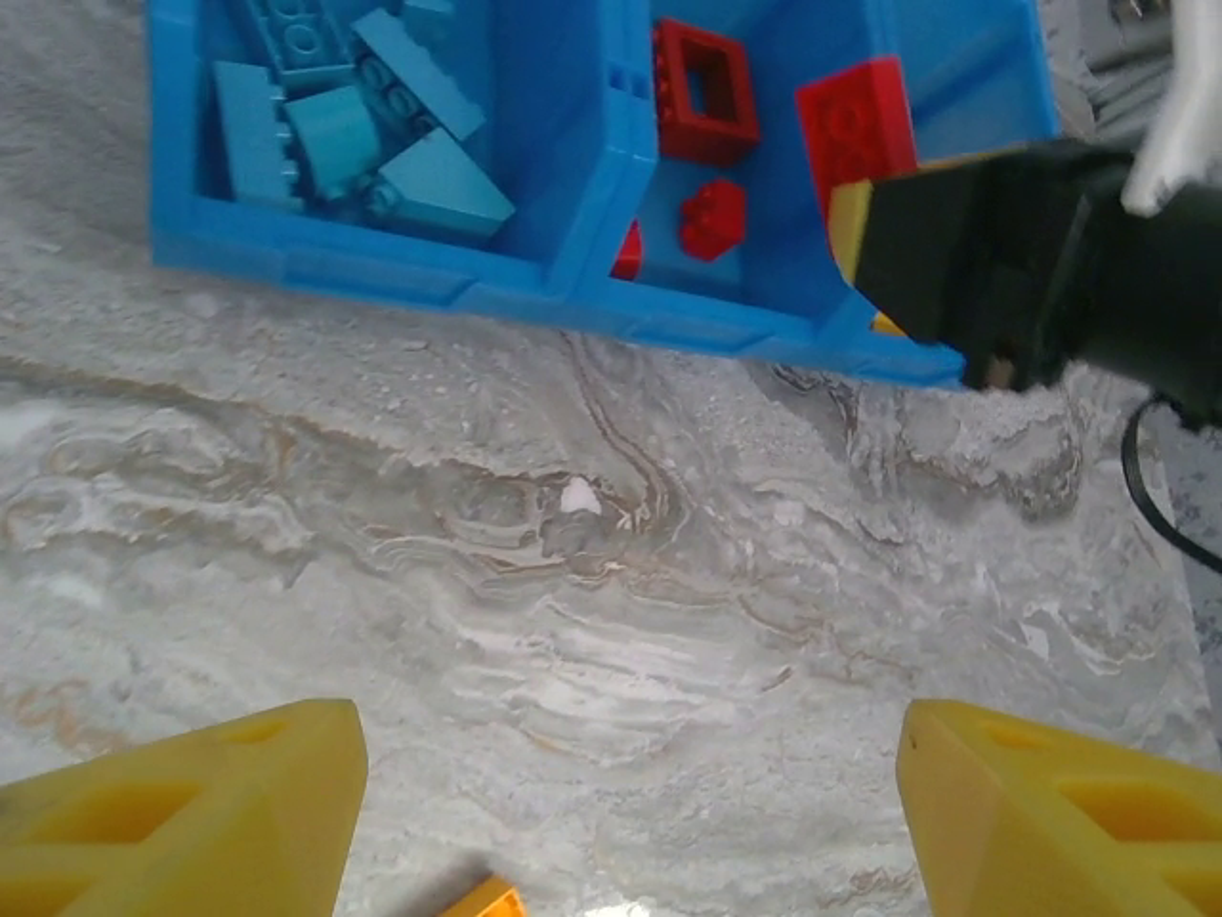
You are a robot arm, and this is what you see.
Prompt: If someone who confuses left with right were asked to point at the object on the left here, which would they point at, the light blue brick located at <434, 186> or the red lego located at <715, 214>?
Response: the red lego

Prompt: In the camera image, is it false that the light blue brick located at <434, 186> isn't on the red lego located at <715, 214>'s left?
Response: yes

